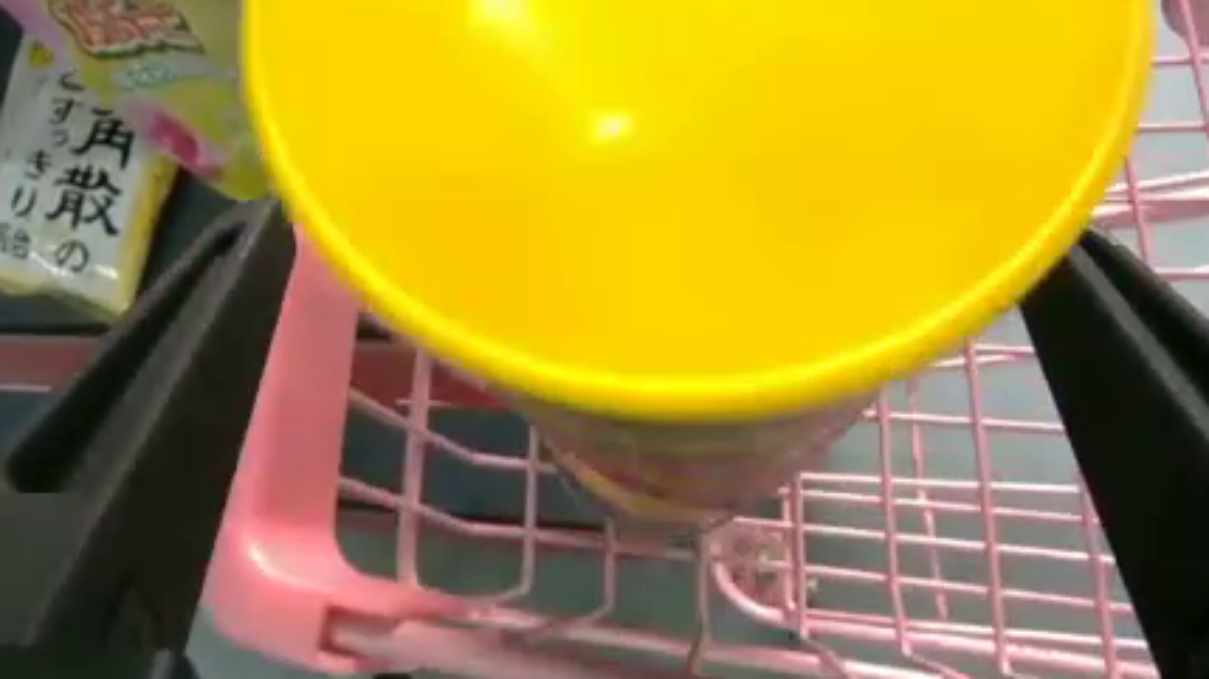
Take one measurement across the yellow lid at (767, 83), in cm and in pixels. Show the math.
Actual size ≈ 6.4 cm
Endpoints: (246, 83), (1148, 83)
Apparent size = 1148 - 246 = 902 px
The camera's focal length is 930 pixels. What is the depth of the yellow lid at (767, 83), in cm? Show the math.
Distance from the camera = focal length × actual size / apparent size = 930 × 6.4 / 902 = 6.6 cm
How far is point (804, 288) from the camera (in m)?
0.064
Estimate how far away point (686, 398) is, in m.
0.062
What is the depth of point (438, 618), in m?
0.158
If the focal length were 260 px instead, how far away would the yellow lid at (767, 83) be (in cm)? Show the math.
Distance from the camera = focal length × actual size / apparent size = 260 × 6.4 / 902 = 1.8 cm
